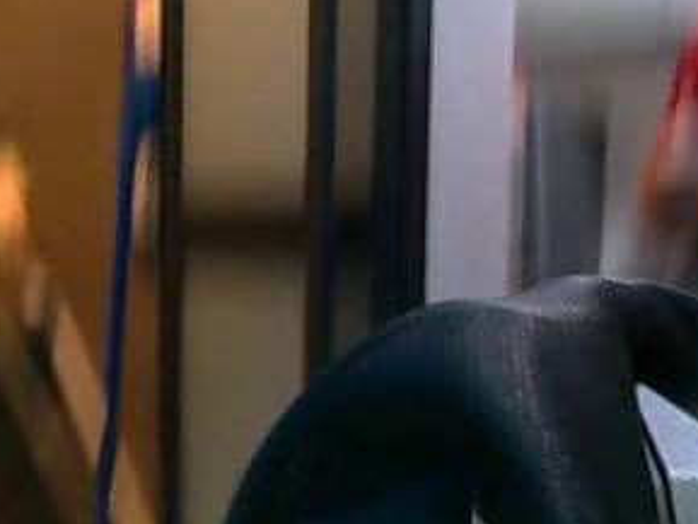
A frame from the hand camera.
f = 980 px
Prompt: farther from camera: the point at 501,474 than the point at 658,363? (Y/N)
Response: N.

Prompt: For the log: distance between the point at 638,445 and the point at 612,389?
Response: 0.6 centimeters.

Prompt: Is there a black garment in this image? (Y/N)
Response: Y.

